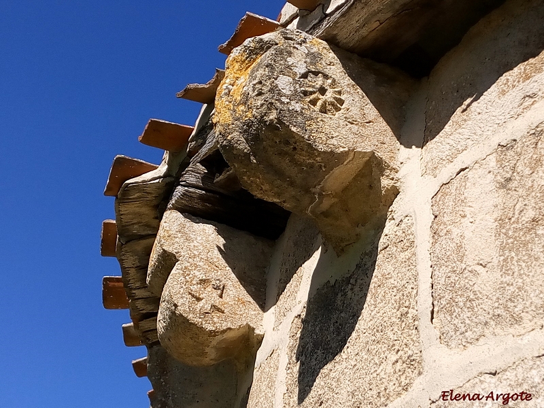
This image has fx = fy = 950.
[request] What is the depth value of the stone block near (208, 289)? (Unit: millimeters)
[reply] around 1907 millimeters
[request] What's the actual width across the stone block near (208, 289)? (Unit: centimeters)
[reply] around 22.8 centimeters
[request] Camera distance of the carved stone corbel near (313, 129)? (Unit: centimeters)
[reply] around 155.9 centimeters
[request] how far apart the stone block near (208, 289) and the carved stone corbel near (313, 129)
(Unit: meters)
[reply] around 0.494 meters
